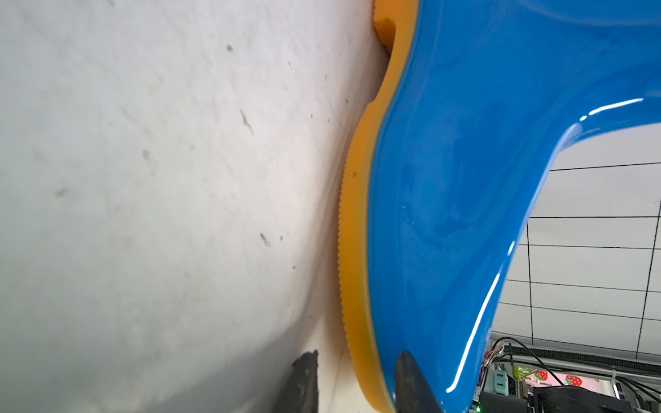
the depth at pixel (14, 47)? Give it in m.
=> about 0.042 m
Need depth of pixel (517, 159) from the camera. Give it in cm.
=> about 9.9 cm
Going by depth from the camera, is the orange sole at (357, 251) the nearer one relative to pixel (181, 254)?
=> no
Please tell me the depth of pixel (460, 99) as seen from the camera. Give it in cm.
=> about 10.5 cm
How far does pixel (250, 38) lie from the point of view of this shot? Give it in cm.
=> about 7.7 cm
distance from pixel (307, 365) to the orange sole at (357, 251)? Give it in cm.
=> about 3.4 cm
